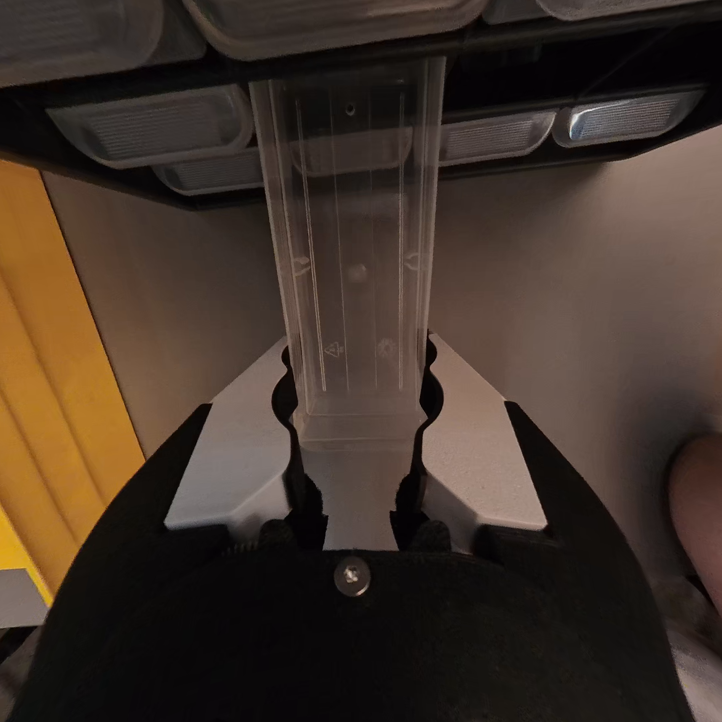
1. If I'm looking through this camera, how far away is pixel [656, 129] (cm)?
The depth is 13.8cm.
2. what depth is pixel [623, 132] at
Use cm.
I'd estimate 13.8cm.
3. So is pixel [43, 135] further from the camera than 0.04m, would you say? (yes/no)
Yes
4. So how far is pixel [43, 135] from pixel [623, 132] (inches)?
It comes to 8.7in.
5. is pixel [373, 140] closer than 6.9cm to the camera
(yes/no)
No
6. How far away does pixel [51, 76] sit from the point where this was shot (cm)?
6.5cm, roughly.
